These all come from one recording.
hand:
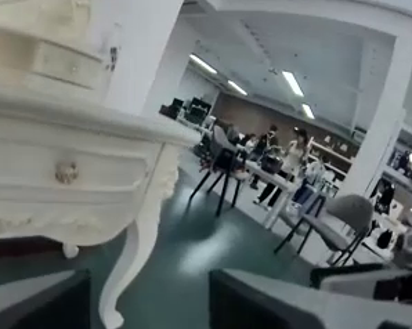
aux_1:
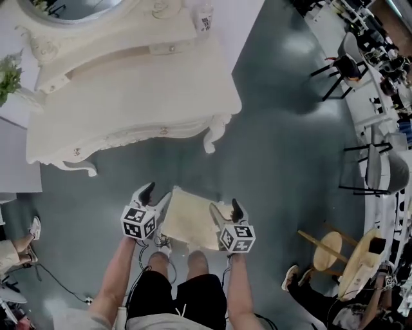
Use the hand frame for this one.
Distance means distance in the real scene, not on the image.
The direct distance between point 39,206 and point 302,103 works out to 608 centimetres.
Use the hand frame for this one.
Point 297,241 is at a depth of 240 centimetres.
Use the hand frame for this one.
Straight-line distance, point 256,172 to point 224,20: 236 centimetres.
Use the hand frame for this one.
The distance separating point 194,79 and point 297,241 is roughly 438 centimetres.
